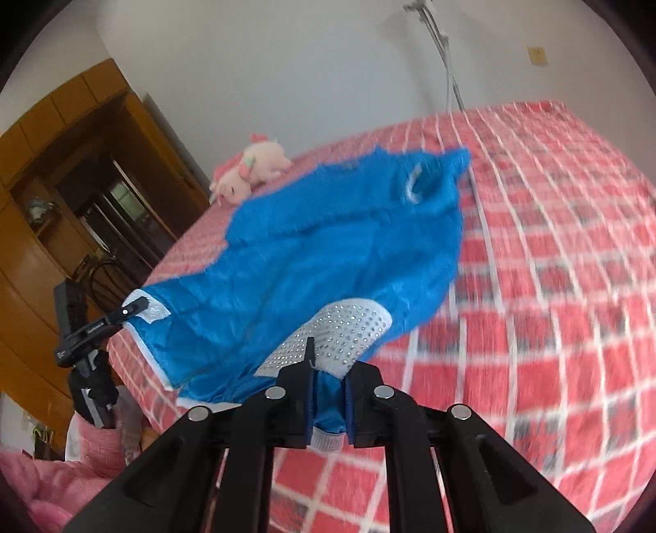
Operator: Judge whether the spot at 261,270 lies more than 70 cm away from the camera.
Robot: no
Operator: How far is the spot at 242,215 from where the picture was taken in cm? A rough figure will do.
Robot: The distance from the camera to the spot at 242,215 is 52 cm.
Operator: How distant is the spot at 434,322 from the spot at 242,215 in cm? A rough figure will do.
Robot: distance from the spot at 242,215 to the spot at 434,322 is roughly 46 cm
Operator: From where this photo was taken, how far away is the spot at 434,322 in cm? A rough figure will do.
Robot: The spot at 434,322 appears at a camera distance of 22 cm.
